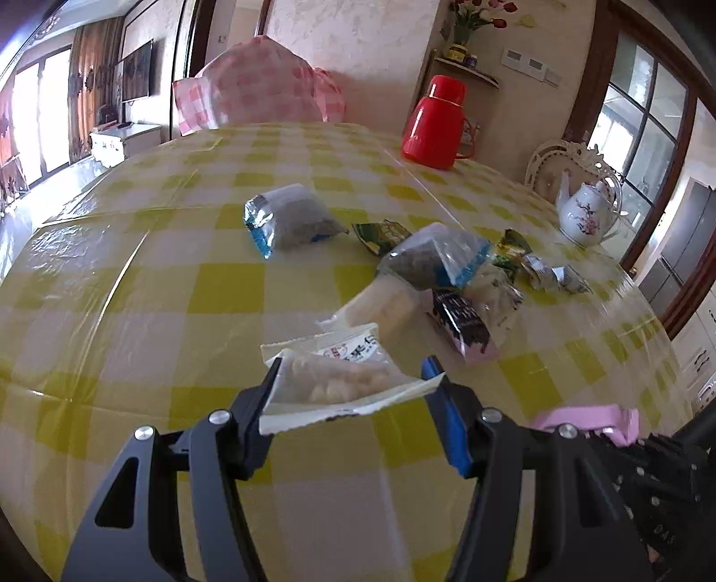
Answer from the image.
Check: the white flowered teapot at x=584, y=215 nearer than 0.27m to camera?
No
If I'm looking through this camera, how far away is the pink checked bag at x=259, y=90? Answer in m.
0.83m
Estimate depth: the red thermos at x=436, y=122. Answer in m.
0.53m
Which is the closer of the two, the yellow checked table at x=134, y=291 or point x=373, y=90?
The yellow checked table at x=134, y=291
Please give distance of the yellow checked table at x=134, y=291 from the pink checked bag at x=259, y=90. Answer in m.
1.08m
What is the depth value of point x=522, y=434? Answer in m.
0.06m
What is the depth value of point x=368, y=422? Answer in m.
0.14m
